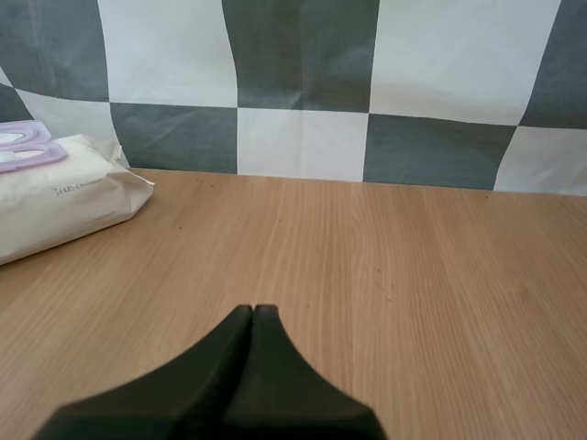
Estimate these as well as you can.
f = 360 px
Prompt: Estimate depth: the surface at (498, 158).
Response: 15.7 inches

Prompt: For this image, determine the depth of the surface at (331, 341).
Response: 9.9 inches

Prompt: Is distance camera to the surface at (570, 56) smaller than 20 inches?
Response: yes

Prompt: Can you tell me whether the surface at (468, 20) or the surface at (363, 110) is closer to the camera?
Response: the surface at (468, 20)

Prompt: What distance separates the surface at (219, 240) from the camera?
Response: 13.5 inches

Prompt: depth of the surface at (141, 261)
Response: 12.4 inches

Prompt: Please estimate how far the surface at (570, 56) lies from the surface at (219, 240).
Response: 14.6 inches

